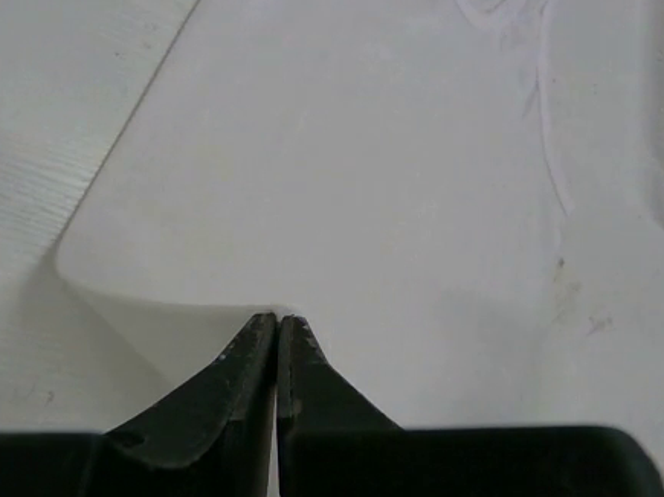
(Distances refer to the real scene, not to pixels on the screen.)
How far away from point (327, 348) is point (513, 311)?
0.624 feet

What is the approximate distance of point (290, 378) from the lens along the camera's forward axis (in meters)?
0.099

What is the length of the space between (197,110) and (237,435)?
243mm

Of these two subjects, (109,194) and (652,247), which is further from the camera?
(652,247)

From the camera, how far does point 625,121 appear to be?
620 mm

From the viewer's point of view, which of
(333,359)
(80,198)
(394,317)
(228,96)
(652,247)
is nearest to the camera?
(80,198)

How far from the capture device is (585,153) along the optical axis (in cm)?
55.8

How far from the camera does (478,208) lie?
44.3 cm

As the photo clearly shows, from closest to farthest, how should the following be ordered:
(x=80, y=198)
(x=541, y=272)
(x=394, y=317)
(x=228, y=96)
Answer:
(x=80, y=198) → (x=228, y=96) → (x=394, y=317) → (x=541, y=272)

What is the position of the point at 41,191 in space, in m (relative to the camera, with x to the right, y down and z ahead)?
(-0.122, -0.024, 0.243)

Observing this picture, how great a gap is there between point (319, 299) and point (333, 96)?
12.1 cm

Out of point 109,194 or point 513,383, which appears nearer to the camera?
point 109,194

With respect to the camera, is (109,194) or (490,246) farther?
(490,246)

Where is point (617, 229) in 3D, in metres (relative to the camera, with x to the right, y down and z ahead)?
(0.275, -0.018, 0.591)

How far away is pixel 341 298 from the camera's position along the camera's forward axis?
34.8cm

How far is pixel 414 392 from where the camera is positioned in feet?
1.259

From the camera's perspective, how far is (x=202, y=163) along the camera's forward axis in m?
0.295

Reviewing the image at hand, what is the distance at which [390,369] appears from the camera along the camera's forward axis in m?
0.370

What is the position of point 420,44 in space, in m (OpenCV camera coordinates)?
(0.060, -0.139, 0.414)

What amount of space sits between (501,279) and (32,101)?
34.2cm

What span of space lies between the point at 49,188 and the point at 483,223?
0.306 metres

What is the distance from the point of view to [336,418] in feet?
0.269

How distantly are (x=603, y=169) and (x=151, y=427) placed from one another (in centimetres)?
58.6
